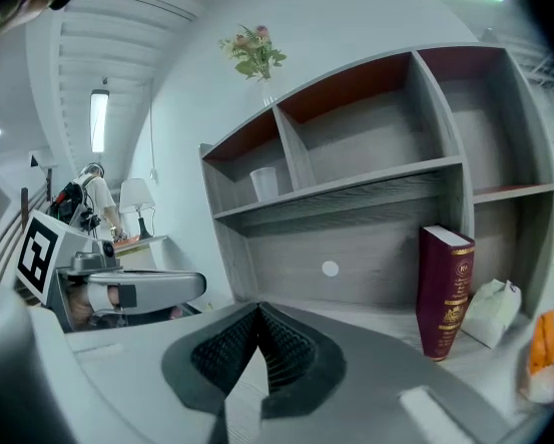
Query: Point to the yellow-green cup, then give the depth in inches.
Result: I can't find the yellow-green cup in this picture.
Query: At which pixel can you see the cup, and how far away, in inches?
Result: (262, 182), 14.5 inches
